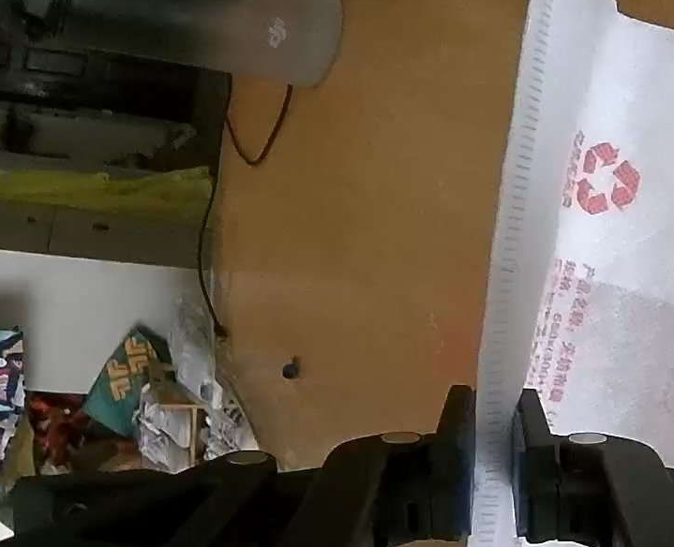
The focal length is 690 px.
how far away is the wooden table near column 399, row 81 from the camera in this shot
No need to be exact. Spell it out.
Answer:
thirty-five centimetres
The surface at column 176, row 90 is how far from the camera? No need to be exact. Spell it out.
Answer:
four hundred forty-six centimetres
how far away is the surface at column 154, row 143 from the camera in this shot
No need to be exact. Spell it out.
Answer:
four hundred four centimetres
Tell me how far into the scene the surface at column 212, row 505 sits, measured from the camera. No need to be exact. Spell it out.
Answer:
eight centimetres
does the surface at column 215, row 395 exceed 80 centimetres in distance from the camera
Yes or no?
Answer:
yes
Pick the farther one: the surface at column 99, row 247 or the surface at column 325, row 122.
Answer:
the surface at column 99, row 247
